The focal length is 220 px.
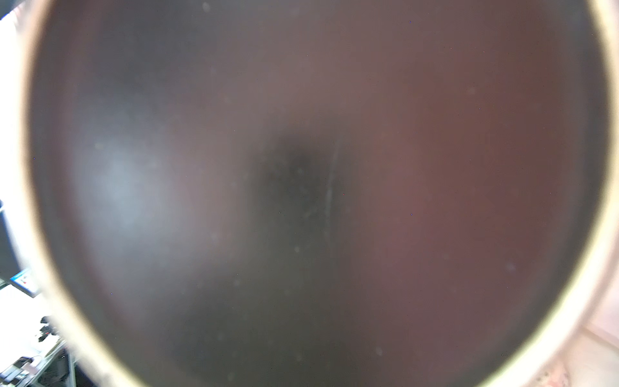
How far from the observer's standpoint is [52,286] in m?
0.046

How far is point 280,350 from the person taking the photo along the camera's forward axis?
0.168ft

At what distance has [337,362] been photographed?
0.050 metres

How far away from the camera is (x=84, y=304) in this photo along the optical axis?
0.044 meters

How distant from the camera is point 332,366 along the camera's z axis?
5.0 centimetres

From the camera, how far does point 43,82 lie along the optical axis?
47 millimetres

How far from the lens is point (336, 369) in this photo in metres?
0.050

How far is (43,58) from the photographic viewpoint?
46mm

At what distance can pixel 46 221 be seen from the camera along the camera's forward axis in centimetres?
4.7
